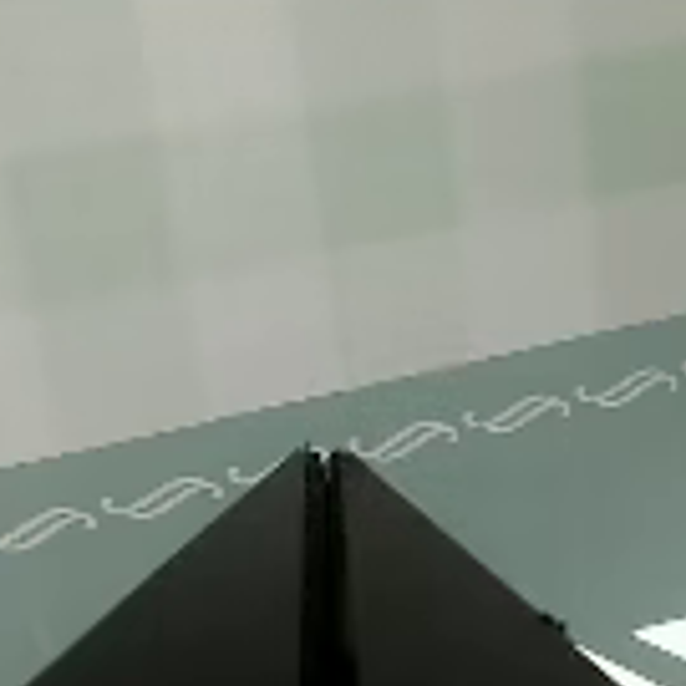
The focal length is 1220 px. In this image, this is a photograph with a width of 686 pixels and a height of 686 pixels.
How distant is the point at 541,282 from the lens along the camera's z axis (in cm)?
34.6

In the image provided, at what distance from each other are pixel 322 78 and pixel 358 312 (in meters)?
0.064

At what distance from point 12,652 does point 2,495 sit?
0.045 meters

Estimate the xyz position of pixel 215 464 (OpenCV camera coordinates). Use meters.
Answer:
(-0.035, 0.033, 0.334)

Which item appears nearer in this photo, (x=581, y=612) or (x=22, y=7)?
(x=22, y=7)

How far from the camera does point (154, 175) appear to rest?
311 mm

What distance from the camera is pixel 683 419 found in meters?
0.367

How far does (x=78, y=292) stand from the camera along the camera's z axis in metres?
0.313

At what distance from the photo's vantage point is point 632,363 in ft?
1.176

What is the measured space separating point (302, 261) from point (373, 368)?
3.7cm

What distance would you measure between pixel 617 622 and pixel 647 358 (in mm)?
83

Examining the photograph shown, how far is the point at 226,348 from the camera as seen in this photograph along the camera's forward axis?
1.072ft

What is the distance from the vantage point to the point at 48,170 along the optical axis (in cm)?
30.4

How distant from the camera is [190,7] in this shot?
0.303 metres

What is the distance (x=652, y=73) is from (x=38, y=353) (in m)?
0.184

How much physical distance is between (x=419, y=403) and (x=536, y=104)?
0.089m

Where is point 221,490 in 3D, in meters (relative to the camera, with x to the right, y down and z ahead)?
(-0.033, 0.040, 0.336)

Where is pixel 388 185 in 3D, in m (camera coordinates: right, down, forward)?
(0.012, -0.042, 0.328)

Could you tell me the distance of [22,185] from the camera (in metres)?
0.304
